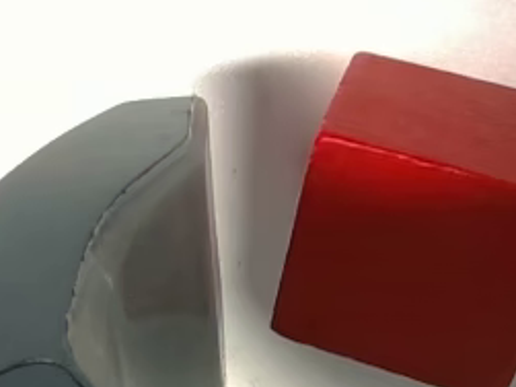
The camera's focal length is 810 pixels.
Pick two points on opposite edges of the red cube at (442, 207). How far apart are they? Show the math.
Actual size ≈ 5.3 cm
Endpoints: (394, 372), (480, 80)
Apparent size = √((480 - 394)² + (372 - 80)²) = 304 px
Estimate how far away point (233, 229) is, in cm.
17.9
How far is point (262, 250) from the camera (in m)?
0.179
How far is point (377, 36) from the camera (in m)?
0.148
